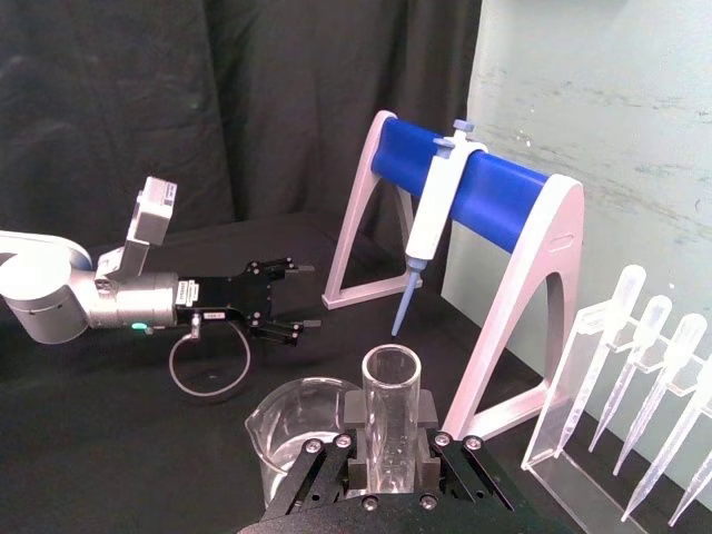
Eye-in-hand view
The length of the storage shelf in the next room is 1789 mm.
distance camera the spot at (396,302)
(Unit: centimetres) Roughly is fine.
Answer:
The spot at (396,302) sits about 67 centimeters away.
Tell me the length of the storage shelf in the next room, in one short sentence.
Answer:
The storage shelf in the next room is 1789 mm long.
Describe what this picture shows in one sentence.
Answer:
A gripper holds a clear tube near a glass beaker on a black surface, with a pipettor on a stand, a rack of plastic droppers and another robot arm around it.
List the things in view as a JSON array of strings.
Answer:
["robot arm with gripper", "black gripper in the foreground", "clear tube", "glass beaker", "pipettor", "blue and pale pink stand", "plastic droppers", "clear rack", "black curtain", "black table surface", "pale wall"]
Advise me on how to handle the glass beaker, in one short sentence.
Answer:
Grip it gently around its sides and keep it upright, as it could break.
